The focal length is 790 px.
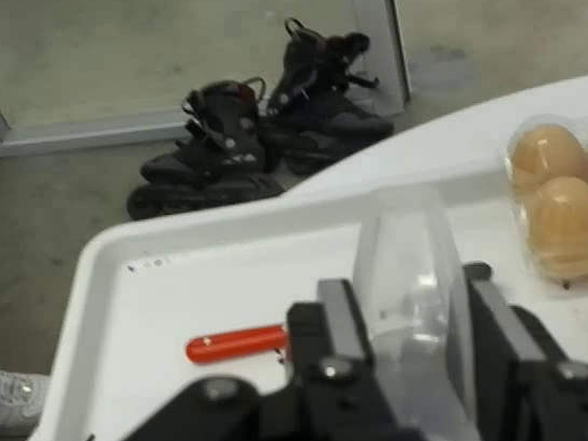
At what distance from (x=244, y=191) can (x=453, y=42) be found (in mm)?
707

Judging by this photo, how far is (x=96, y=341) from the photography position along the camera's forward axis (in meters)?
0.52

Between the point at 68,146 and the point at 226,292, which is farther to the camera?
the point at 68,146

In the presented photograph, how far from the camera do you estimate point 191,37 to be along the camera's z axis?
2455 millimetres

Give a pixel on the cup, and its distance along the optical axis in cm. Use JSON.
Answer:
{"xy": [411, 267], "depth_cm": 16.9}

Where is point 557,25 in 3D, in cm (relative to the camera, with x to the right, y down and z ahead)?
(65.6, -48.7, 202.6)

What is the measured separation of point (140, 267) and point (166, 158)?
56.23 inches

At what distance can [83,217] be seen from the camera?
7.046ft

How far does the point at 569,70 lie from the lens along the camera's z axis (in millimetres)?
1899

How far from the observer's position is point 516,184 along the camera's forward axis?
0.49 metres

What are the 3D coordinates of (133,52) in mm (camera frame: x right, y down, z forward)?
(-511, -534, 2499)

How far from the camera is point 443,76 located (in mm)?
2006

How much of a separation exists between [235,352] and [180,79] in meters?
1.99

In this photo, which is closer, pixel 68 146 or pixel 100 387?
pixel 100 387

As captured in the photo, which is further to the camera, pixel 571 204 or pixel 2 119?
pixel 2 119

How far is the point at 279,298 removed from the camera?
523mm

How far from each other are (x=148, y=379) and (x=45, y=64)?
2294 millimetres

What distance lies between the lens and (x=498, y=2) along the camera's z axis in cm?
216.0
